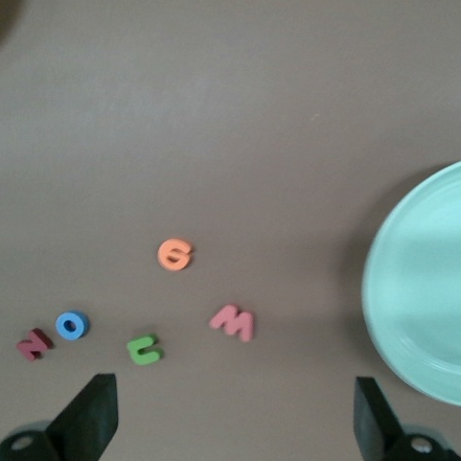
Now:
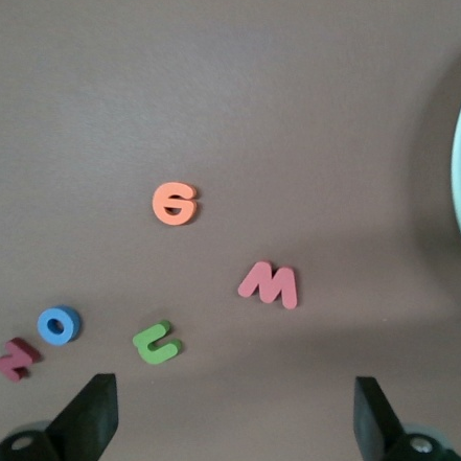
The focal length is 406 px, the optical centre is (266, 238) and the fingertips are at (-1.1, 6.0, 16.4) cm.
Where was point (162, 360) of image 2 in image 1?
[146, 362]
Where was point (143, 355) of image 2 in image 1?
[133, 357]
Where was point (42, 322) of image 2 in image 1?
[60, 321]
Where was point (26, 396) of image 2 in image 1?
[38, 373]
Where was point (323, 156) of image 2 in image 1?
[285, 239]
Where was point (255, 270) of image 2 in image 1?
[224, 311]
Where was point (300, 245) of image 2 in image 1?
[260, 298]
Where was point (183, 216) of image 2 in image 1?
[179, 265]
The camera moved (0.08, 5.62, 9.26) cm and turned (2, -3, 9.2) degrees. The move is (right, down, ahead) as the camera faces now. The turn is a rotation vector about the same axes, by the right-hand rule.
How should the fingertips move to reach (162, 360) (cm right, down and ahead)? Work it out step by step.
In image 1: (146, 362)
Lens distortion: small
Without the rotation = (146, 362) rotated by (-2, 3, -9.2) degrees = (190, 392)
Disparity in y = 392 - 360 = 32 px
Pixels from centre = 392 - 238 = 154 px
Depth = (focal length * move down - pixels from centre * move ahead) / disparity = (406 * 5.62 - 154 * 9.26) / 32 = (2281.72 - 1426.04) / 32 = 855.68 / 32 = 26.7 cm
Right of the camera = (x - centre x) * depth / focal length = (162 - 266) * 26.7 / 406 = -6.8 cm
Down from the camera = (y - centre y) * depth / focal length = (360 - 238) * 26.7 / 406 = 8.0 cm
Offset = (right, down, depth) - fingertips = (-6.8, 8.0, 26.7) - (-1.1, 6.0, 16.4) = (-5.7, 2.0, 10.3) cm
Between the fingers? no
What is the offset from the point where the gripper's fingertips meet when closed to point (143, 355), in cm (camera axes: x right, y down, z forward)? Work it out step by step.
In image 1: (133, 357)
Lens distortion: small
Without the rotation = (133, 357) rotated by (-2, 3, -9.2) degrees = (176, 389)
Disparity in y = 389 - 355 = 34 px
Pixels from centre = 389 - 238 = 151 px
Depth = (focal length * move down - pixels from centre * move ahead) / disparity = (406 * 5.62 - 151 * 9.26) / 34 = (2281.72 - 1398.26) / 34 = 883.46 / 34 = 26.0 cm
Right of the camera = (x - centre x) * depth / focal length = (143 - 266) * 26.0 / 406 = -7.9 cm
Down from the camera = (y - centre y) * depth / focal length = (355 - 238) * 26.0 / 406 = 7.5 cm
Offset = (right, down, depth) - fingertips = (-7.9, 7.5, 26.0) - (-1.1, 6.0, 16.4) = (-6.8, 1.5, 9.6) cm
Between the fingers? no
